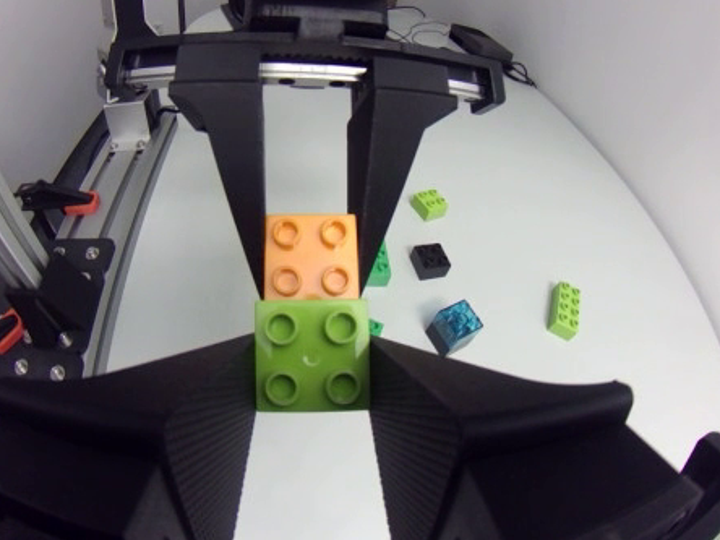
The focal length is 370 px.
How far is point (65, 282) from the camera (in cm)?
23.2
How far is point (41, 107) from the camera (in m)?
1.206
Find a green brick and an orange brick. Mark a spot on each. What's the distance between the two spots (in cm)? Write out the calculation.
Green brick: pixel (315, 354), depth: about 9.4 cm
Orange brick: pixel (313, 257), depth: about 12.1 cm
Difference in the image plane: about 2.5 cm
Depth difference = 12.1 - 9.4 = 2.7 cm
Total distance = sqrt(difference in the image plane^2 + depth difference^2) = sqrt(2.5^2 + 2.7^2) = 3.7 cm
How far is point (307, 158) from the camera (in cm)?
48.7
